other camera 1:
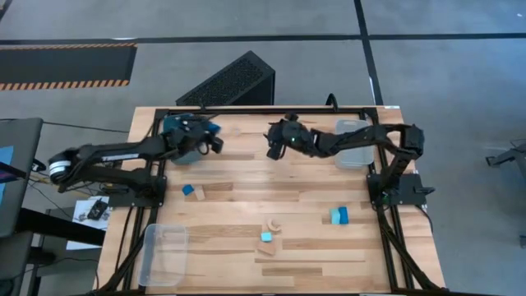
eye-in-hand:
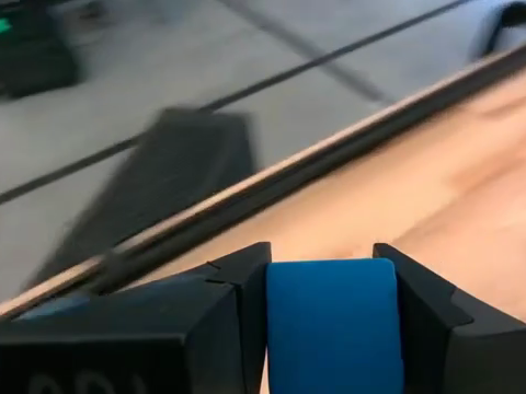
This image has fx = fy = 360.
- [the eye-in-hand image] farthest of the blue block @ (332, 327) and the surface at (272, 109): The surface at (272, 109)
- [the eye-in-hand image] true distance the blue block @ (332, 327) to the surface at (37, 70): 2.60 m
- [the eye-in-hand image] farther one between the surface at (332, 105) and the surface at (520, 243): The surface at (332, 105)
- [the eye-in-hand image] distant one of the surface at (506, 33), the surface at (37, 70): The surface at (37, 70)
